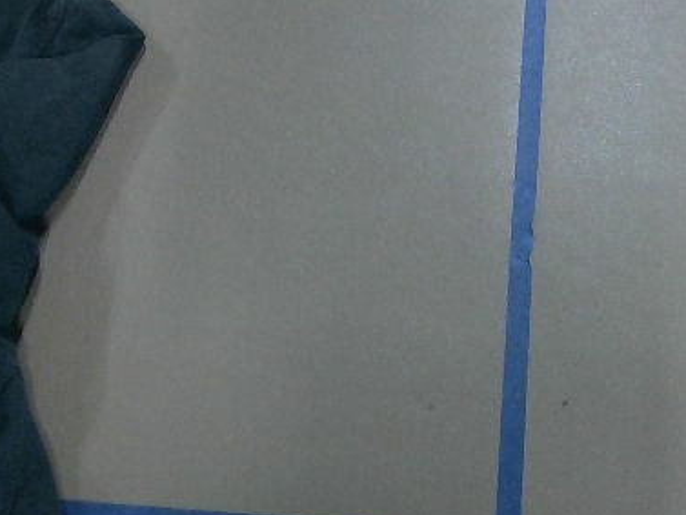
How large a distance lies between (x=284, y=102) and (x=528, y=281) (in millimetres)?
138

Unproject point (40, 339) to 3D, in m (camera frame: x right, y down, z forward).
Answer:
(-0.129, 0.035, 0.381)

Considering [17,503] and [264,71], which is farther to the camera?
[264,71]

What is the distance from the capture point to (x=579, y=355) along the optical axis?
1.130 feet

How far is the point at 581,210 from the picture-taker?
359mm

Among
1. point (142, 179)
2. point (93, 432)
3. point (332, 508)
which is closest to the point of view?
point (332, 508)

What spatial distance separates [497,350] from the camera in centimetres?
34.9

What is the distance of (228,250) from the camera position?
1.237 ft

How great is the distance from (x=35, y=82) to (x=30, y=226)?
0.068 m

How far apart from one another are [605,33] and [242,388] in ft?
0.747

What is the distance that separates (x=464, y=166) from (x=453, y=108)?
29 mm

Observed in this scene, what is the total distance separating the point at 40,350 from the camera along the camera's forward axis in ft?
1.247

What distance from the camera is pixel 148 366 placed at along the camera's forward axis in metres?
0.370

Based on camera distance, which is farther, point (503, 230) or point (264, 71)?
point (264, 71)

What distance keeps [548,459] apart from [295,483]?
4.03 inches

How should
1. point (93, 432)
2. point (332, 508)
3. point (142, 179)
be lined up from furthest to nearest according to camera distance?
point (142, 179)
point (93, 432)
point (332, 508)

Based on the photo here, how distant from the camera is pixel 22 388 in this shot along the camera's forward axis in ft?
1.213

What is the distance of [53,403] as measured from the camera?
0.373 meters

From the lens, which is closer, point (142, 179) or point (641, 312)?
point (641, 312)

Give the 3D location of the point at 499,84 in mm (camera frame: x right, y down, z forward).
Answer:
(71, -79, 378)

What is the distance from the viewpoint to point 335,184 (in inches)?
14.84

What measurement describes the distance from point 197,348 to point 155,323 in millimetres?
22

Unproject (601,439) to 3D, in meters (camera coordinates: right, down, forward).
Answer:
(0.104, 0.074, 0.335)
